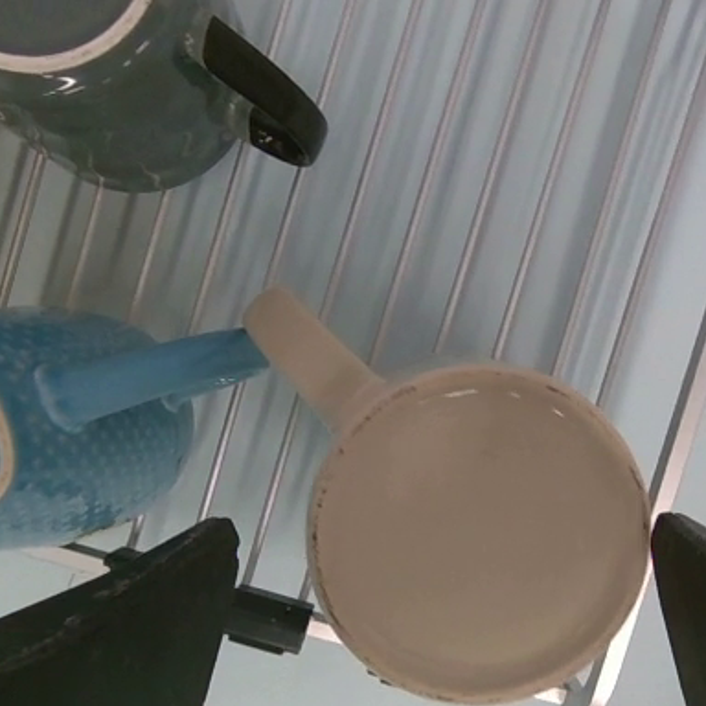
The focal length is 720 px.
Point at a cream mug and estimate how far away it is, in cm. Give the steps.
Position in the image: (478, 524)
Edge pixels: (371, 670), (471, 365)
Size in pixels = sqrt((471 - 371)^2 + (670 - 365)^2) = 321 px
Physical size ≈ 7.0 cm
Distance from the camera = focal length * physical size / size in pixels = 720 * 7.0 / 321 = 15.7 cm
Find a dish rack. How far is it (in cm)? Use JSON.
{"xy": [478, 212], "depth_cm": 31.9}
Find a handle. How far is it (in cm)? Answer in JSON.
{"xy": [287, 124], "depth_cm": 23.0}
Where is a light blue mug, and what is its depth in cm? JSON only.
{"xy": [17, 427], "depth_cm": 17.8}
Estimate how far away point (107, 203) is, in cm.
30.6
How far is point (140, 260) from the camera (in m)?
0.309
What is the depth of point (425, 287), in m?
0.322
